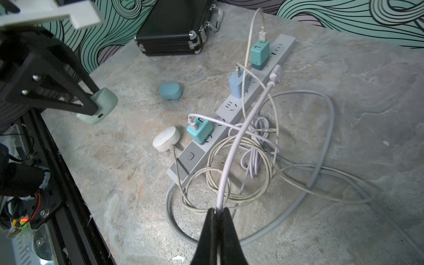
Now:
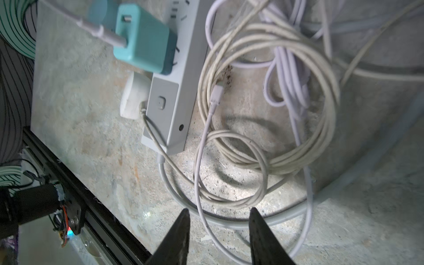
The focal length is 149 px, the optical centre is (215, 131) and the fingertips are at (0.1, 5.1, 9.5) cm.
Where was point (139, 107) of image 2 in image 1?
[170, 147]
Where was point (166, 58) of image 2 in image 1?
[205, 138]
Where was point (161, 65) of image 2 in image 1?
[202, 141]
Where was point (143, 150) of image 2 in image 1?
[155, 176]
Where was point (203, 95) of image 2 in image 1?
[212, 154]
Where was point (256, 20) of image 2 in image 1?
[248, 136]
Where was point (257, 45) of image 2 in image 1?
[245, 144]
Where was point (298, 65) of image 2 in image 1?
[258, 156]
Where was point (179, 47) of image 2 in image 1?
[212, 136]
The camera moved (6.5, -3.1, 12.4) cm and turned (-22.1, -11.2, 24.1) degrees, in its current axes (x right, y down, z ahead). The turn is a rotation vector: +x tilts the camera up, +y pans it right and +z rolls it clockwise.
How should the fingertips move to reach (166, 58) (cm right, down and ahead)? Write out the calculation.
Same point in image 1: (205, 138)
Lens distortion: small
Without the rotation = (205, 138) rotated by (22.1, 11.2, -24.1) degrees = (225, 77)
Disparity in x = 225 - 166 = 59 px
Pixels from centre = 225 - 215 = 10 px
Depth = (focal length × move right - pixels from centre × move ahead) / disparity = (149 × 6.5 - 10 × 12.4) / 59 = (968.5 - 124) / 59 = 844.5 / 59 = 14.3 cm
Right of the camera ≈ -4.7 cm
Down from the camera ≈ -6.5 cm
From the fingertips = (right, down, depth) - fingertips = (-4.7, -6.5, 14.3) - (0.1, 5.1, 9.5) = (-4.8, -11.6, 4.8) cm
Between the fingers? no
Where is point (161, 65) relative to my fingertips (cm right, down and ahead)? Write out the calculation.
Same point in image 1: (202, 141)
Lens distortion: small
Without the rotation = (202, 141) rotated by (22.1, 11.2, -24.1) degrees = (224, 82)
Disparity in x = 224 - 161 = 63 px
Pixels from centre = 224 - 215 = 9 px
Depth = (focal length × move right - pixels from centre × move ahead) / disparity = (149 × 6.5 - 9 × 12.4) / 63 = (968.5 - 111.6) / 63 = 856.9 / 63 = 13.6 cm
Right of the camera ≈ -4.9 cm
Down from the camera ≈ -5.6 cm
From the fingertips = (right, down, depth) - fingertips = (-4.9, -5.6, 13.6) - (0.1, 5.1, 9.5) = (-5.0, -10.7, 4.1) cm
Between the fingers? no
